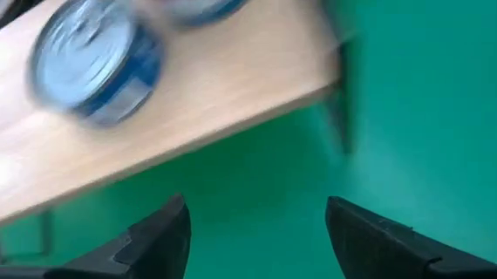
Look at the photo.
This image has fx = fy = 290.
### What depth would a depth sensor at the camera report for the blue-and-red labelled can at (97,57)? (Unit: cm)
16.9

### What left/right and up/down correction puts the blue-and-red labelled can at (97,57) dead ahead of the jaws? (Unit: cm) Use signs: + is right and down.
(-9.2, -5.3)

